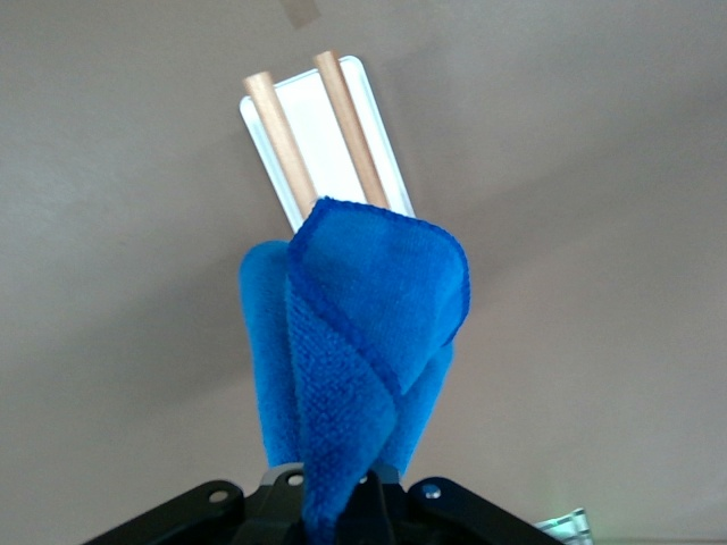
Q: Please determine whether the spot at <67, 202> is closer to the camera than the spot at <700, 380>. (Y/N)
A: Y
Q: Please determine whether the spot at <458, 461> is closer to the camera than the spot at <692, 117>. (Y/N)
A: N
Q: Please determine whether the spot at <272, 355> is closer to the camera than the spot at <310, 451>. (Y/N)
A: N
